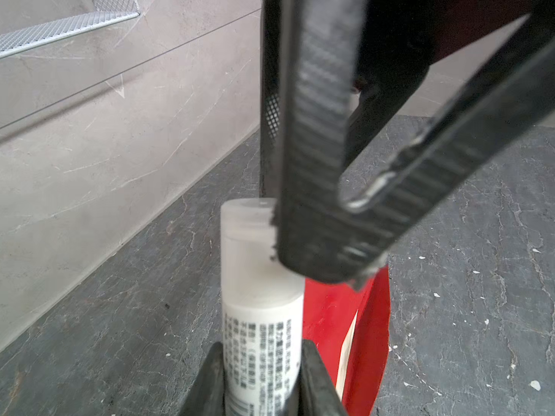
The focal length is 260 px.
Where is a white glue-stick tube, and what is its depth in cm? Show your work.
Pixel: (262, 291)
Edges: (223, 326), (302, 326)
Size in pixels = 302 - 223 = 79 px
Actual size ≈ 2.3 cm
Depth = focal length · actual size / size in pixels = 260 · 2.3 / 79 = 7.6 cm
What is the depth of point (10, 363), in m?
0.346
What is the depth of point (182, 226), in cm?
47.3
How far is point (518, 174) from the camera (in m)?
0.397
